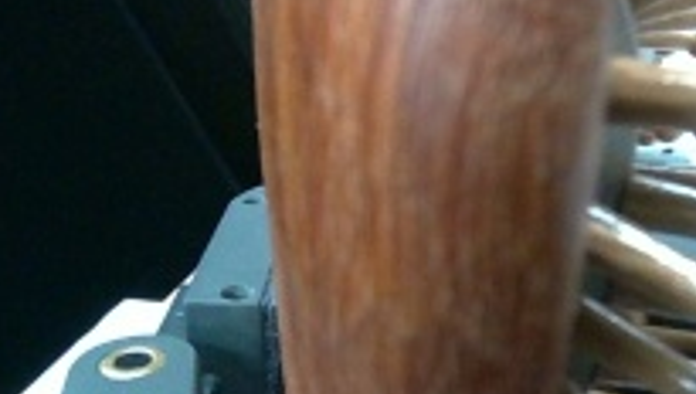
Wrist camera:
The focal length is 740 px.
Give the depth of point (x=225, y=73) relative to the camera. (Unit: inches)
50.6 inches
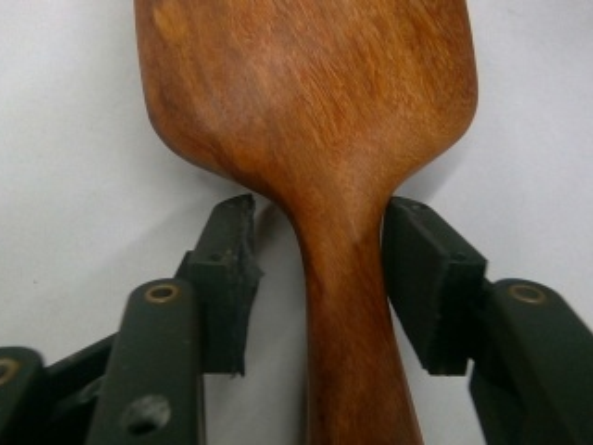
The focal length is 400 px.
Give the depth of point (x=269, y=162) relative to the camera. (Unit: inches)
3.2 inches
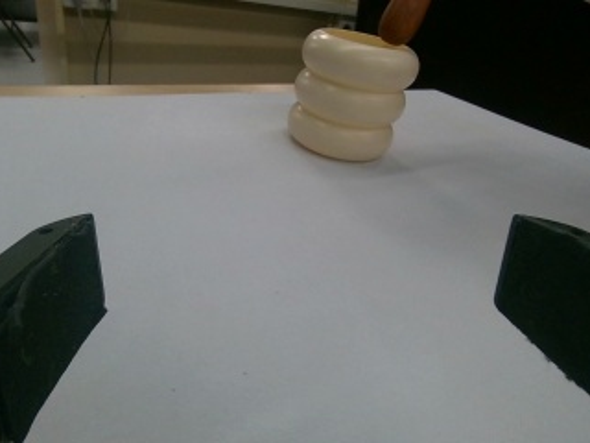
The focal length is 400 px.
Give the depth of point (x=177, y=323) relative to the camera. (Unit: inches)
7.1 inches
